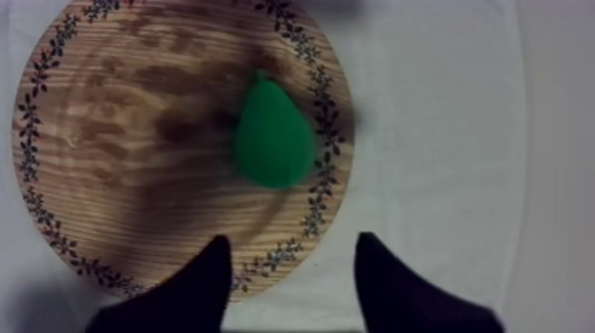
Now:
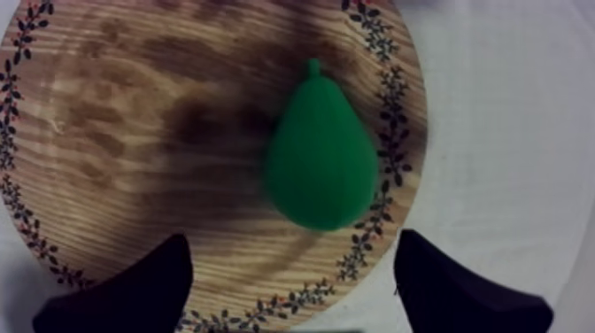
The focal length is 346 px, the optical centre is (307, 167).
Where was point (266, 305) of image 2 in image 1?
[250, 267]
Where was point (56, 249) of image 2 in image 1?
[75, 243]
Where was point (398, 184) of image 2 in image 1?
[337, 153]
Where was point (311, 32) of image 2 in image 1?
[255, 50]
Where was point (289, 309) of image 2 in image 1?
[269, 268]
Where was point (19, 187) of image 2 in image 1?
[41, 195]
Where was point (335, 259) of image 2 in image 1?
[298, 220]
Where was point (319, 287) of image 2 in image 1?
[289, 245]
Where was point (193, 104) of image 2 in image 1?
[176, 112]
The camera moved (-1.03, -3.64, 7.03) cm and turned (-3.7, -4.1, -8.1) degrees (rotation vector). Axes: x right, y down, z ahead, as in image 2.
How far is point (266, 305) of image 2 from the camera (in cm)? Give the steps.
Same point in image 1: (250, 267)
Lens distortion: too large to triangulate
Depth by eye ≈ 23.2 cm
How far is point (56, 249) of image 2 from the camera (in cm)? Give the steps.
Same point in image 1: (75, 243)
Lens distortion: too large to triangulate
Depth by eye ≈ 19.7 cm
